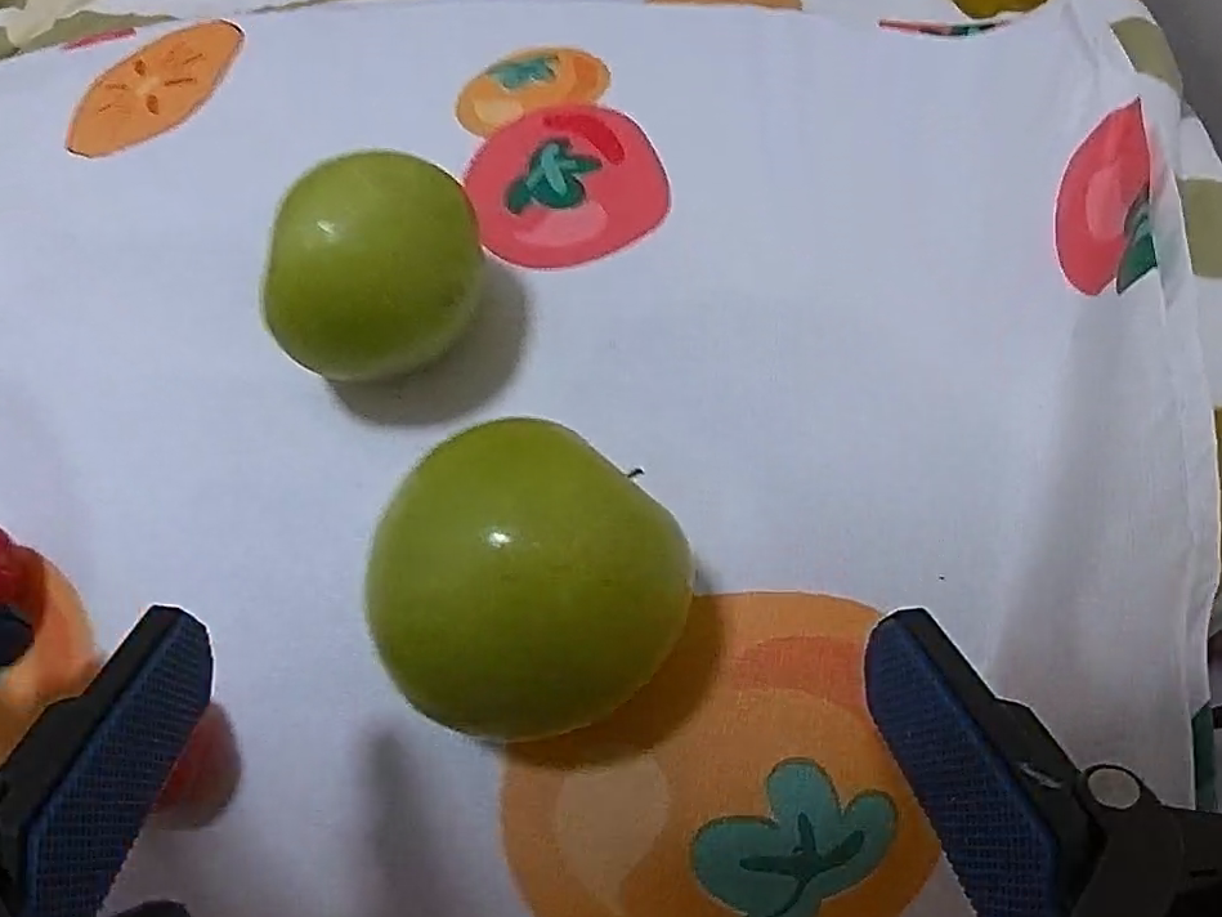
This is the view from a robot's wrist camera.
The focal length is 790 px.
If you set aside whichever of the green apple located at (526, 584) and the orange located at (168, 79) is farther from the camera, is the orange located at (168, 79) what remains? no
Which would be the incorrect pick if the instruction was 'take the one on the left in this view', the orange located at (168, 79) or the green apple? the green apple
Swinging the camera left or right: which one points it more at the orange located at (168, 79)? left
For a loop over y counting up from 0 in top-left-origin pixel coordinates, which is reached first, the orange located at (168, 79) or the green apple? the orange
Would the camera flash's light be stronger by the time it reached the green apple than at the orange located at (168, 79)? yes
